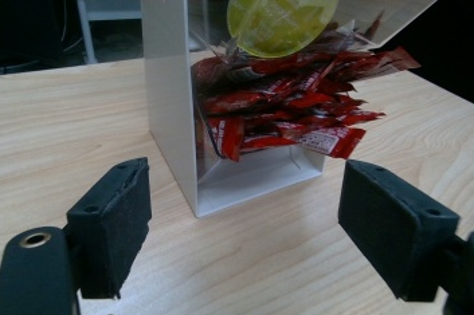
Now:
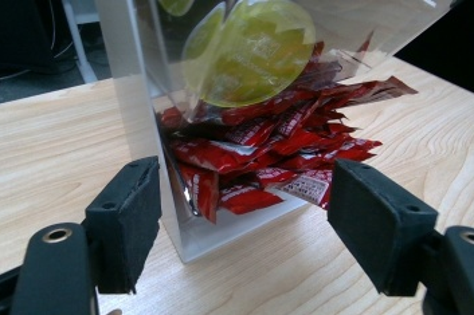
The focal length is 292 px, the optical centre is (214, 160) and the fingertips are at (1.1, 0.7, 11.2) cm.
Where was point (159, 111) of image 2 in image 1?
[194, 64]
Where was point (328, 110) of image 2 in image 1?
[340, 79]
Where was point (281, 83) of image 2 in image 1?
[305, 38]
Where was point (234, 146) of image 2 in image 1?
[261, 90]
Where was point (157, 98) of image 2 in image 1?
[194, 51]
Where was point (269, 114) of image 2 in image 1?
[291, 70]
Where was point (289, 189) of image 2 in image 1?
[302, 142]
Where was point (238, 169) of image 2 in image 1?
[261, 117]
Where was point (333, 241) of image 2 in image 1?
[334, 211]
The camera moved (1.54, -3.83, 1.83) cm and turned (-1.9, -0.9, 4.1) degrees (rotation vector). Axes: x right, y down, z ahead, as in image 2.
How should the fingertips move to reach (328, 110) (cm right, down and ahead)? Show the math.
Same point in image 1: (340, 79)
Lens distortion: small
Without the rotation = (340, 79) rotated by (1.9, 0.9, -4.1) degrees = (340, 59)
Shift in y = 59 - 110 = -51 px
Pixels from centre = 59 - 160 = -101 px
Depth = (focal length · move down - pixels from centre · move ahead) / shift = (292 · (-3.83) - (-101) · 1.83) / (-51) = (-1118.36 - (-184.83)) / (-51) = -933.53 / (-51) = 18.3 cm
Right of the camera = (x - centre x) · depth / focal length = (328 - 214) · 18.3 / 292 = 7.1 cm
Down from the camera = (y - centre y) · depth / focal length = (110 - 160) · 18.3 / 292 = -3.1 cm
Offset = (right, down, depth) - fingertips = (7.1, -3.1, 18.3) - (1.1, 0.7, 11.2) = (6.0, -3.8, 7.1) cm
If I closed now, would that point be between the fingertips? no
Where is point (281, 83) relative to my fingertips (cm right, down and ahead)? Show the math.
Same point in image 1: (305, 38)
Lens distortion: small
Without the rotation = (305, 38) rotated by (1.9, 0.9, -4.1) degrees = (302, 19)
Shift in y = 19 - 83 = -64 px
Pixels from centre = 19 - 160 = -141 px
Depth = (focal length · move down - pixels from centre · move ahead) / shift = (292 · (-3.83) - (-141) · 1.83) / (-64) = (-1118.36 - (-258.03)) / (-64) = -860.33 / (-64) = 13.4 cm
Right of the camera = (x - centre x) · depth / focal length = (281 - 214) · 13.4 / 292 = 3.1 cm
Down from the camera = (y - centre y) · depth / focal length = (83 - 160) · 13.4 / 292 = -3.5 cm
Offset = (right, down, depth) - fingertips = (3.1, -3.5, 13.4) - (1.1, 0.7, 11.2) = (2.0, -4.2, 2.2) cm
If I closed now, would that point be between the fingertips? no
